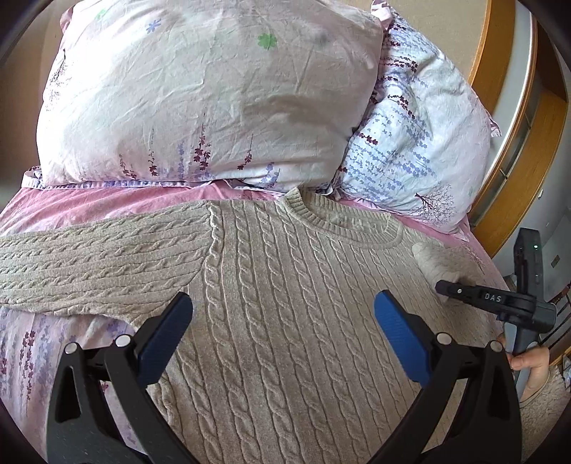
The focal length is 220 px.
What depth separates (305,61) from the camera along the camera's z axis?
196mm

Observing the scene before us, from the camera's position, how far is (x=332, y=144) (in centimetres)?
28.8

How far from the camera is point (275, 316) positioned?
17.0 centimetres

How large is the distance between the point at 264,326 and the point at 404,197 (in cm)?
32.0

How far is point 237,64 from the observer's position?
0.174 metres

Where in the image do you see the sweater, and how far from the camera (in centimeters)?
(286, 321), 17.0 centimeters

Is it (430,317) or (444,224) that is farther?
(444,224)

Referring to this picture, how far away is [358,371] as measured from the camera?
0.151 m

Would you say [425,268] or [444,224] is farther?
[444,224]

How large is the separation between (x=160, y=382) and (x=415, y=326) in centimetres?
15.1

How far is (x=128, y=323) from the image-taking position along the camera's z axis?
0.119 m

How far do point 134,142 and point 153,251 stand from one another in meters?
0.126

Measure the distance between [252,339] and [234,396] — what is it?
0.154 feet

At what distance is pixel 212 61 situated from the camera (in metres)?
0.164

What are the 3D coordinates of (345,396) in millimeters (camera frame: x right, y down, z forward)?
(48, 126, 130)

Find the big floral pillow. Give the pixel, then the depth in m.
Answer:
(200, 93), 0.180 m

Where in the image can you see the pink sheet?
(89, 207)

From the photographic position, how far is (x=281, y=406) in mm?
115

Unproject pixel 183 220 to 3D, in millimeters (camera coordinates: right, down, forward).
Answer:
(-109, -14, 219)

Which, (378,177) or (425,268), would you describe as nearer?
(425,268)
